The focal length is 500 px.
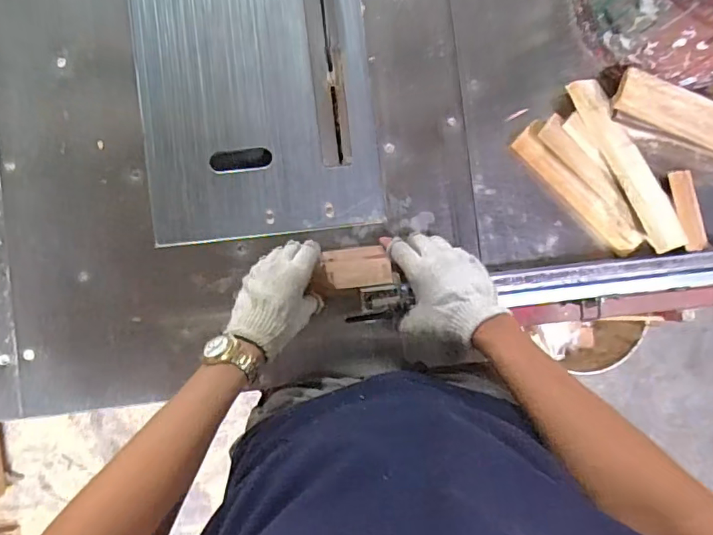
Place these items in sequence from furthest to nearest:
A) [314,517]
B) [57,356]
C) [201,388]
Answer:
[57,356]
[201,388]
[314,517]

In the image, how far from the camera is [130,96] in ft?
2.019

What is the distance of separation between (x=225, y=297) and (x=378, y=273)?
0.189 meters

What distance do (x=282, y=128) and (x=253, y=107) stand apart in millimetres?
45

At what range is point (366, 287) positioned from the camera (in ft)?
2.008

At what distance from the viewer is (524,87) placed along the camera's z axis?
2.140 ft

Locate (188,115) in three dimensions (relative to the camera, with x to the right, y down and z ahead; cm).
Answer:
(-20.8, -18.8, 62.2)

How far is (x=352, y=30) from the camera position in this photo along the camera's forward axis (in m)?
0.634

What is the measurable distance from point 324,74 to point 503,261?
0.328 m

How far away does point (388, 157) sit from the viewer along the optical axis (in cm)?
63.5

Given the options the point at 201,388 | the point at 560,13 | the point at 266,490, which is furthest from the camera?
the point at 560,13

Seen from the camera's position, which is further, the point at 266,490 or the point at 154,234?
the point at 154,234

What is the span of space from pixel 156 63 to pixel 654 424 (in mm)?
1353

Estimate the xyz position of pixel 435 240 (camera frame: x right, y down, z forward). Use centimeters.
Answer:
(9.4, -3.2, 60.0)

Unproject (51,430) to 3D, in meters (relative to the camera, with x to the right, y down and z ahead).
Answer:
(-0.747, 0.400, 1.234)

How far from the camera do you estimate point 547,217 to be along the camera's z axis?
2.096 ft

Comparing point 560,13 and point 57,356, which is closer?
point 57,356

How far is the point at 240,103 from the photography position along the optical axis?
2.054 ft

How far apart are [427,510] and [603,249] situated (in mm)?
481

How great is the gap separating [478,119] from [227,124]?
31.7cm

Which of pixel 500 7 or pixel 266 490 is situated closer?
pixel 266 490

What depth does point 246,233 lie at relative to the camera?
0.624 meters

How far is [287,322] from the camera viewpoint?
52.9 cm
